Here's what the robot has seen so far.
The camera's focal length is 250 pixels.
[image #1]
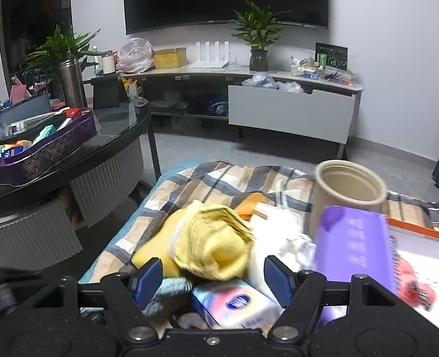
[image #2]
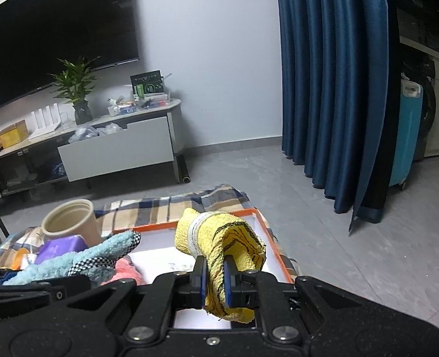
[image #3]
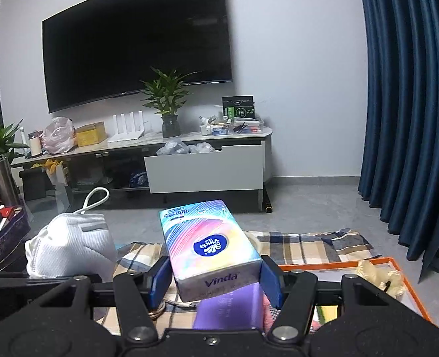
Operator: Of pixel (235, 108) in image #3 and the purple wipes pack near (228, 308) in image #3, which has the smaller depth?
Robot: Closer: the purple wipes pack near (228, 308) in image #3
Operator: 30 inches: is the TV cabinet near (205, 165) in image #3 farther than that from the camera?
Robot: Yes
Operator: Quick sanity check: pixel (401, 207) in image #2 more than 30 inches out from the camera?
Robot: Yes
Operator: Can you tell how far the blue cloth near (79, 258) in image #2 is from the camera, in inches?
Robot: Estimated at 6.3 inches.
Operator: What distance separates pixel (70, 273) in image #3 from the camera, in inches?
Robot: It's about 6.7 inches away.
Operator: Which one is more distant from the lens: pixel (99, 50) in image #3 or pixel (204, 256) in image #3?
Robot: That would be pixel (99, 50) in image #3.
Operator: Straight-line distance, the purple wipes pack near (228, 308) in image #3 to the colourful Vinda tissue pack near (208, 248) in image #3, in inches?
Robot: Roughly 5.7 inches in a straight line.
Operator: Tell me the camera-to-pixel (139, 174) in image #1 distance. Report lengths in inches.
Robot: Looks like 30.2 inches.
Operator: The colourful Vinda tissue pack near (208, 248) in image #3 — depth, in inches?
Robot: About 5.2 inches from the camera.
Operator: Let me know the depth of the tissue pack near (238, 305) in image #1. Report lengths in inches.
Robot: Roughly 7.3 inches.
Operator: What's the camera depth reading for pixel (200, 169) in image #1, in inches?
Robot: It's roughly 18.1 inches from the lens.
